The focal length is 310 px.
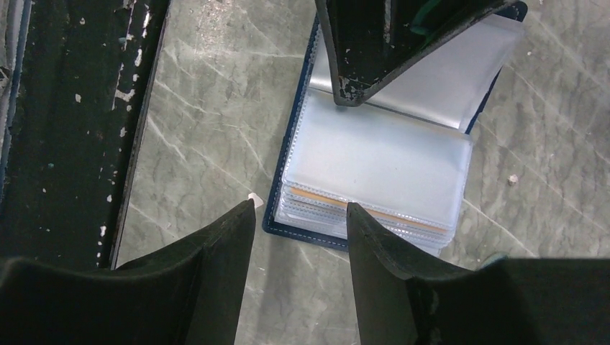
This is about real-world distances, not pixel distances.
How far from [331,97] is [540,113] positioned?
0.132 meters

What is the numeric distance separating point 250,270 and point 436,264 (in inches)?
5.65

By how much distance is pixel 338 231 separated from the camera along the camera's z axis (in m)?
0.179

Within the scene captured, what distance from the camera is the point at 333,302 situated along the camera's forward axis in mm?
202

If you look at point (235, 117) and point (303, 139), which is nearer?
point (303, 139)

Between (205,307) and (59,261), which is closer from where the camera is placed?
(205,307)

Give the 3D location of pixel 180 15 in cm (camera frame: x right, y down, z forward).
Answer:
(-7.2, -8.6, 17.1)

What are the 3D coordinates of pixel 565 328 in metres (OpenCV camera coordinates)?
(0.024, 0.015, 0.029)

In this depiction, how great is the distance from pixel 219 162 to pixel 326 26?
103 mm

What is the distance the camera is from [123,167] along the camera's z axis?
183 millimetres

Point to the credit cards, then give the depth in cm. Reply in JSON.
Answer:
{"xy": [378, 162], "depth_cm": 16.2}

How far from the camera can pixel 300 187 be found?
6.18 inches

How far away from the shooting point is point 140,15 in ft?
0.556

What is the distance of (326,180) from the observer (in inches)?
6.23

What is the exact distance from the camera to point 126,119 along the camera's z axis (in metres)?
0.178

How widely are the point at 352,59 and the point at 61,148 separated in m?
0.171

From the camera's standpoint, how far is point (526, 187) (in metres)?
0.195

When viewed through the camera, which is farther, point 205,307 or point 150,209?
point 150,209
